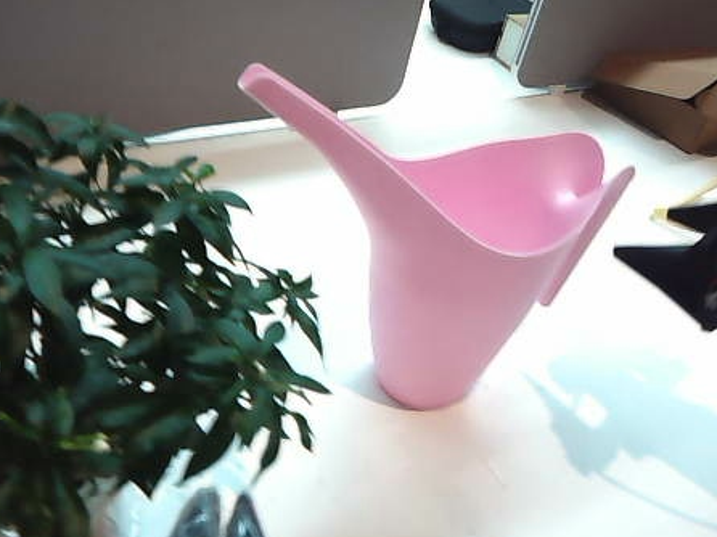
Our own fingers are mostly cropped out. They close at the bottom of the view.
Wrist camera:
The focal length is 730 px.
<question>Exercise: find the lateral displacement from the fingertips to the watering can.</question>
<answer>Just about 12 cm to the right.</answer>
<question>From the wrist camera, does the potted plant show up left or right of the gripper?</question>
<answer>Left!</answer>
